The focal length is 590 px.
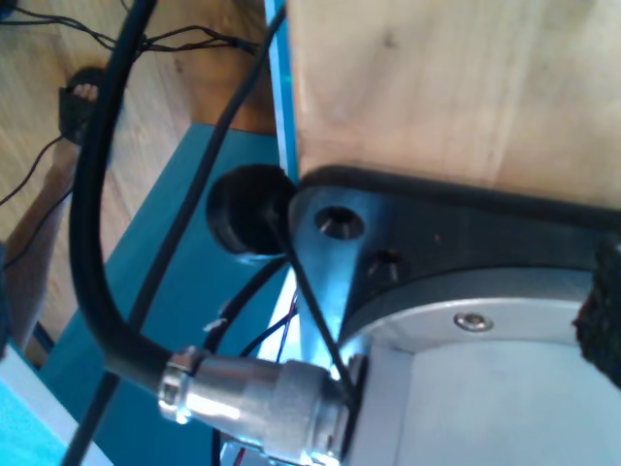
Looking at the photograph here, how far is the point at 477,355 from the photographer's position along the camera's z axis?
133 millimetres

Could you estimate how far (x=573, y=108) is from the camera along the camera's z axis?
4.09 inches

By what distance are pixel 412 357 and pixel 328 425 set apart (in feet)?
0.087

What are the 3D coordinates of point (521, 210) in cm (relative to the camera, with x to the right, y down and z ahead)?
(4.3, -0.5, 12.0)

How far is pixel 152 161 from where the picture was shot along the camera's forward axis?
4.833 feet

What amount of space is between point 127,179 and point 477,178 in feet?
4.973

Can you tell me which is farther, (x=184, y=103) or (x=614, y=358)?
(x=184, y=103)

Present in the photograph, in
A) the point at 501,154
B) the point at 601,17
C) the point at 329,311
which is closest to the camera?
the point at 601,17

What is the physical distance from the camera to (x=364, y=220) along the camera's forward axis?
132 millimetres

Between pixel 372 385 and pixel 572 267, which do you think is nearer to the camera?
pixel 572 267

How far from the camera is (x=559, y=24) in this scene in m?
0.094

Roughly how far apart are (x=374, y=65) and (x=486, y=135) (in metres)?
0.025

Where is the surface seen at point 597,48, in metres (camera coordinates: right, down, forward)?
(0.046, -0.030, 0.095)

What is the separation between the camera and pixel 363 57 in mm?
107

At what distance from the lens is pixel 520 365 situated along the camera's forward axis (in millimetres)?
128

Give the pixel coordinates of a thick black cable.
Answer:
(93, 245)

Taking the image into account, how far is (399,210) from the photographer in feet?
0.416
